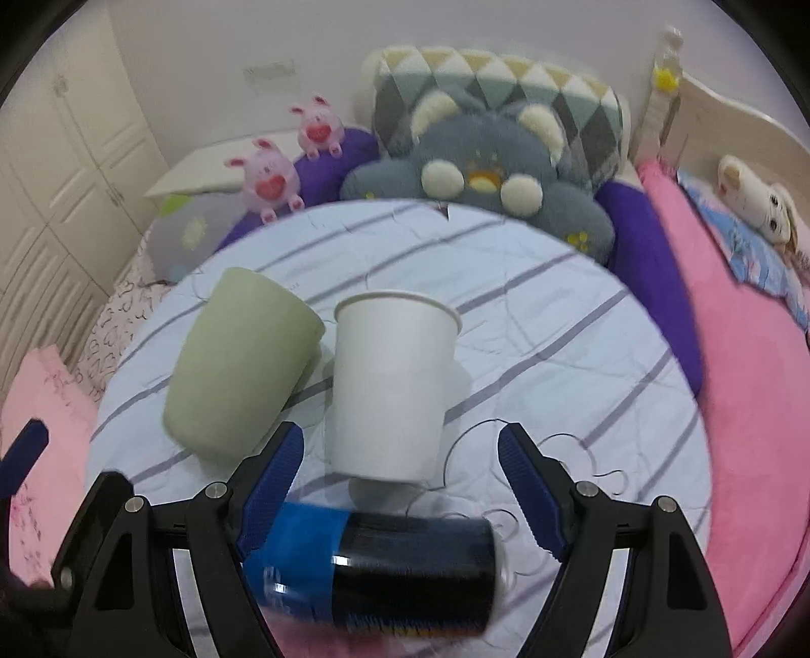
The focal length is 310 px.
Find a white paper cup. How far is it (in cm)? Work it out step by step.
Pixel: (392, 384)
Edge pixels: (392, 482), (406, 292)
Size in the image = √((406 − 392)² + (482 − 292)²) = 191 px
Actual size ≈ 8.8 cm
Depth = focal length × actual size / size in the image = 310 × 8.8 / 191 = 14.3 cm
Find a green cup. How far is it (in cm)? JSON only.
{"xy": [237, 369], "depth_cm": 14.5}
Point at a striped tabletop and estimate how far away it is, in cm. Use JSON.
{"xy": [581, 354], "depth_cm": 19.7}
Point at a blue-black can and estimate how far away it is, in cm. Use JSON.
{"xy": [374, 572], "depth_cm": 9.7}
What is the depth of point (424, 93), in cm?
58.8
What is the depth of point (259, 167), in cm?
44.7
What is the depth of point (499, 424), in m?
0.180
